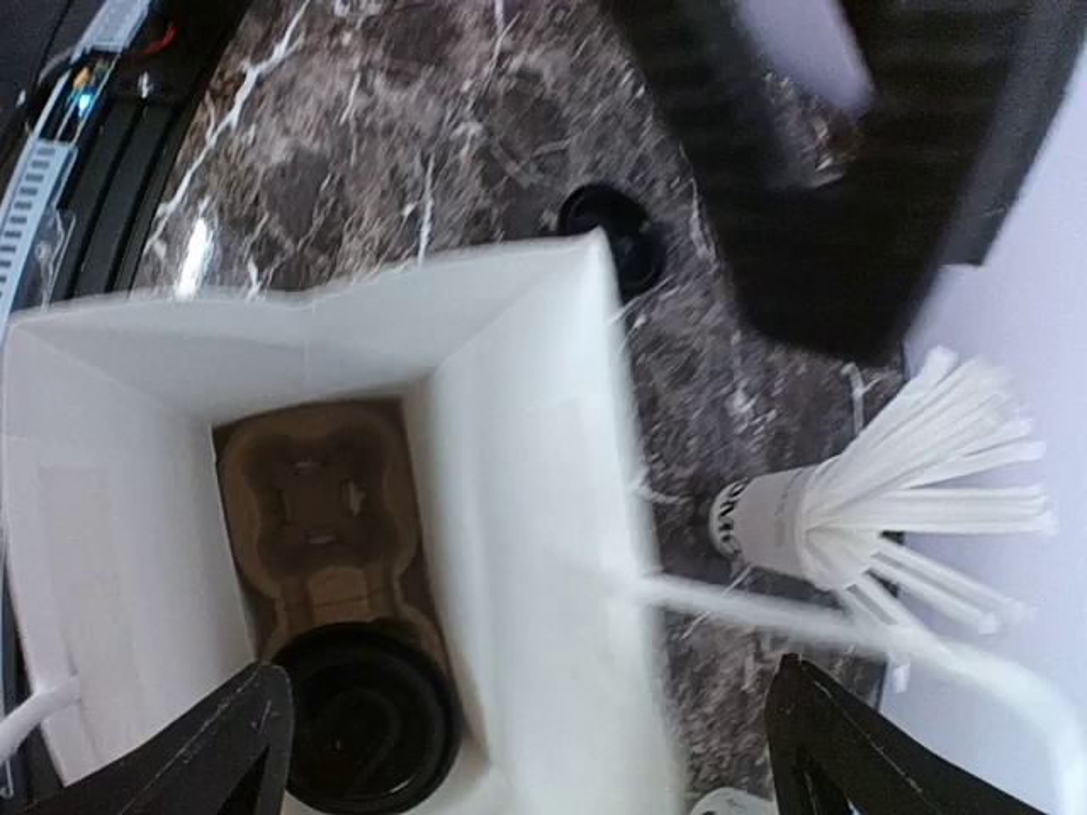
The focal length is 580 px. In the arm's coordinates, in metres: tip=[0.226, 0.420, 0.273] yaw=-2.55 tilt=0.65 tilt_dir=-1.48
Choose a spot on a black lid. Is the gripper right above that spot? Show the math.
Black lid: at (376, 712)
Going straight down, the gripper lands at: (380, 541)
Offset right in the picture ≈ -0.017 m
Offset up in the picture ≈ -0.054 m
Picture right, in the arm's axes = (cos(yaw), sin(yaw)) = (cos(-2.55), sin(-2.55)) = (-0.830, -0.558)
Picture up, in the arm's axes = (-sin(yaw), cos(yaw)) = (0.558, -0.830)
Move = offset right · picture right + offset up · picture up = -0.017 · (-0.830, -0.558) + (-0.054) · (0.558, -0.830) = (-0.016, 0.054) m
Target = tip + move = (0.226, 0.420) + (-0.016, 0.054) = (0.210, 0.474) m
Distance to move = √((-0.016)² + 0.054²) = 0.056 m
Lined up (within 0.02 m)? 0.056 ≥ 0.02, so no
